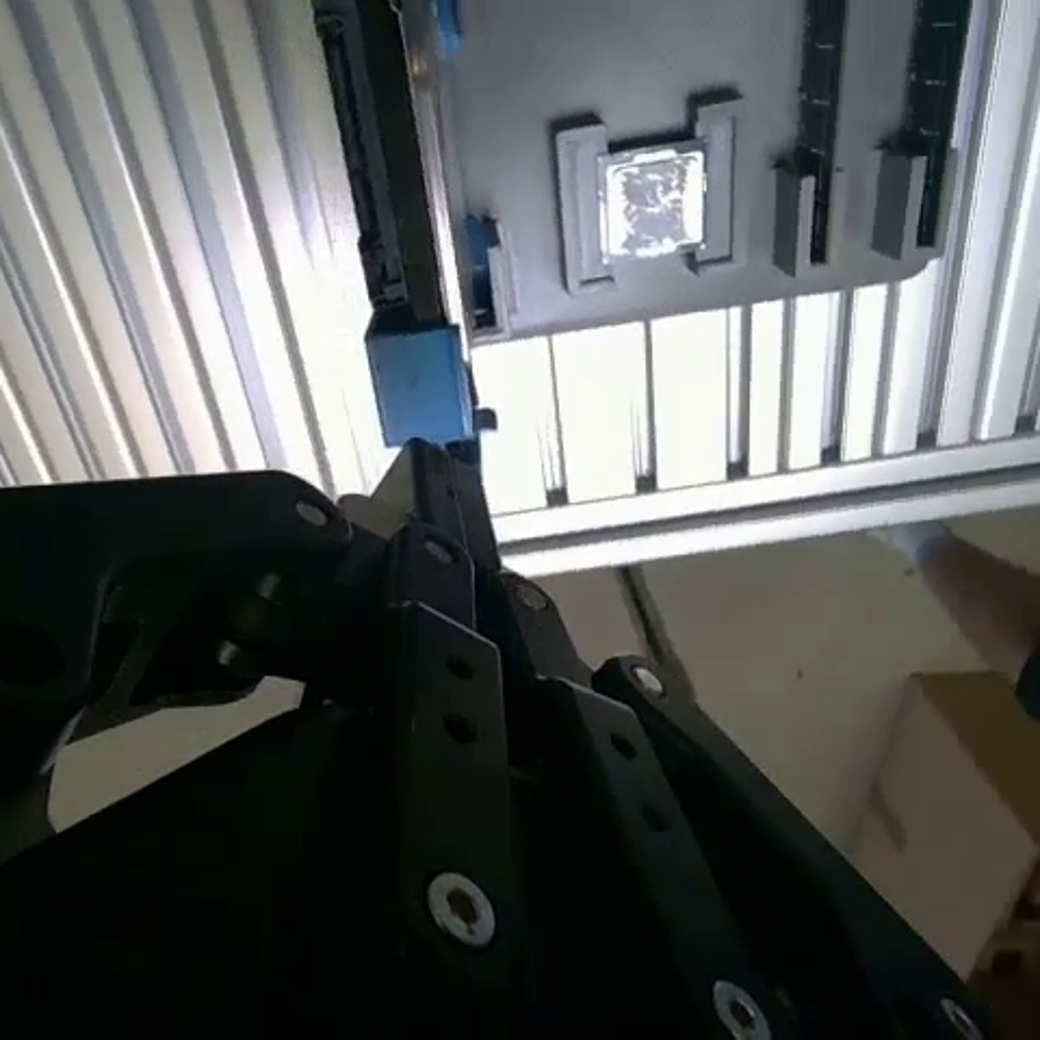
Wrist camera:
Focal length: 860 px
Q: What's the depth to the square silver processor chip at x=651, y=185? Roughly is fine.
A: About 293 mm
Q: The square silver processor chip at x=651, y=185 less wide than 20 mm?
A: No
